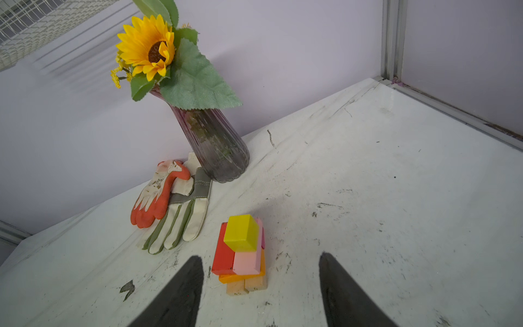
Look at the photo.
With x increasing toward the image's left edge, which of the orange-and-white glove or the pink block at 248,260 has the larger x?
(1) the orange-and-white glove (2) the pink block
1
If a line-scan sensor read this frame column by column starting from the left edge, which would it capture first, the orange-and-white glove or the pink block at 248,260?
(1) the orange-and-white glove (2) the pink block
1
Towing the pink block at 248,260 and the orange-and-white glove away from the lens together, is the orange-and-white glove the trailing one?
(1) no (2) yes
1
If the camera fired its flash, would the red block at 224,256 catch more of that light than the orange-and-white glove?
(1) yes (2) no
1
